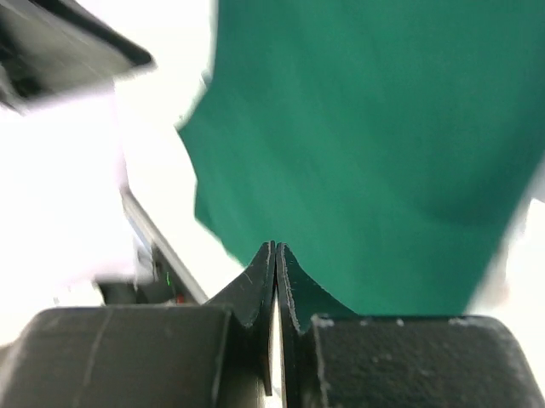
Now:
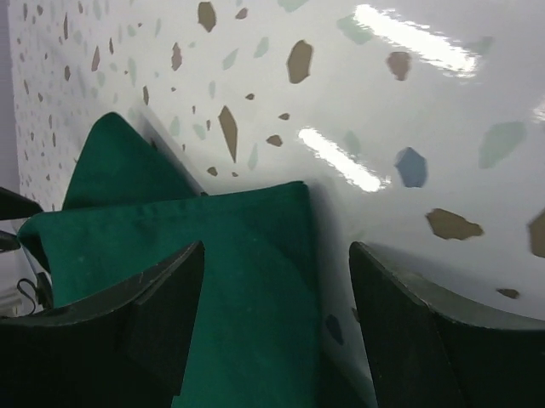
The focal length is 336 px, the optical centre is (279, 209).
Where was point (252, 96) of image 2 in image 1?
out of view
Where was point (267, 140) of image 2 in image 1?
out of view
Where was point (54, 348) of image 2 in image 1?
on the gripper
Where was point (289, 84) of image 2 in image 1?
out of view
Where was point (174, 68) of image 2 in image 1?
out of view
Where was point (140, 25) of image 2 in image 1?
out of view
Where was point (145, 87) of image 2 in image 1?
out of view
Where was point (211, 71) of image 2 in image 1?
out of view
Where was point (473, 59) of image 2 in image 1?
out of view
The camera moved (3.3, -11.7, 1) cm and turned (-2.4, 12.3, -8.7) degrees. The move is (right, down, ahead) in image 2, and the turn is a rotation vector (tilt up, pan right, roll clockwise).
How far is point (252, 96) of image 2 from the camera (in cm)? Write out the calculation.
Match in image 1: out of view, so can't triangulate
Depth by eye: about 17.7 cm
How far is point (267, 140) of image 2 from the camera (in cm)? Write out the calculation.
Match in image 1: out of view, so can't triangulate
Depth by eye: about 17.6 cm
